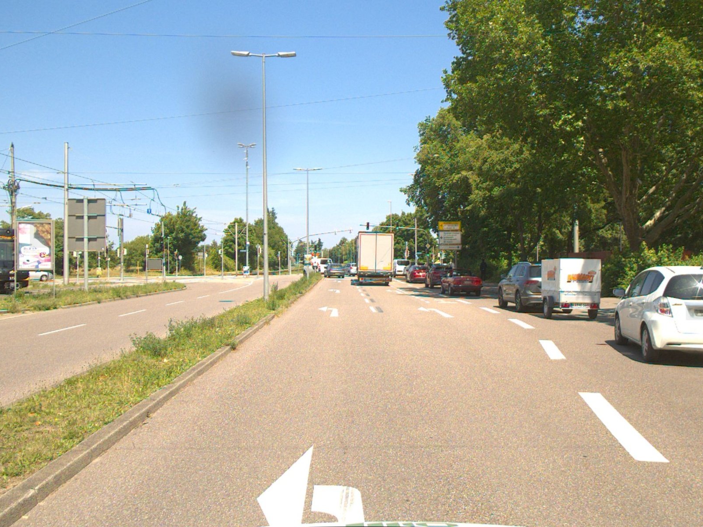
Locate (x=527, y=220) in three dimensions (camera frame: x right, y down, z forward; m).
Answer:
(12.93, -3.00, 52.08)

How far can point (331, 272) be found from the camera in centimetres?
7175

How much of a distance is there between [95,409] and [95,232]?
28.5 metres

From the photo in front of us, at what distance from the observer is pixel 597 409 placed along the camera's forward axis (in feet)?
24.7

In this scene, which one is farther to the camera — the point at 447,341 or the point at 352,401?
the point at 447,341

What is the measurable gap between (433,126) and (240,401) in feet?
185

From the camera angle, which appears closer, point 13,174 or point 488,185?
point 488,185

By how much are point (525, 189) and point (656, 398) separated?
3986cm

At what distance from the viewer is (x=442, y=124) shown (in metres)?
62.4

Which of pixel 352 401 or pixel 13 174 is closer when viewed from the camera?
pixel 352 401

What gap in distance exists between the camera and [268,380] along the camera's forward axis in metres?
9.31

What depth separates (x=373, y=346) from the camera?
13057 mm

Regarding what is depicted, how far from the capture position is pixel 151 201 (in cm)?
5698

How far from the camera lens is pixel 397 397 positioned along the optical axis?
26.8ft

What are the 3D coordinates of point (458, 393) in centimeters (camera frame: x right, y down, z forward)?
(127, 147, 845)

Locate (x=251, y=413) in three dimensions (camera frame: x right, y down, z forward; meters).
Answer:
(-1.04, 1.48, 7.36)

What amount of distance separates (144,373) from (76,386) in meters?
1.31

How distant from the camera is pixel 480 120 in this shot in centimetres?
3251

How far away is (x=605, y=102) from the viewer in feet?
94.3

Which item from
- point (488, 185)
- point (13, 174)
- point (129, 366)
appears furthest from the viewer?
point (13, 174)

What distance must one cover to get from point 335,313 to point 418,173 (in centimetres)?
4899

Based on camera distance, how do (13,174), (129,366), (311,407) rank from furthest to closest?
(13,174) > (129,366) > (311,407)

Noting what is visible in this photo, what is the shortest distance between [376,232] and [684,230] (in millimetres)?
20476
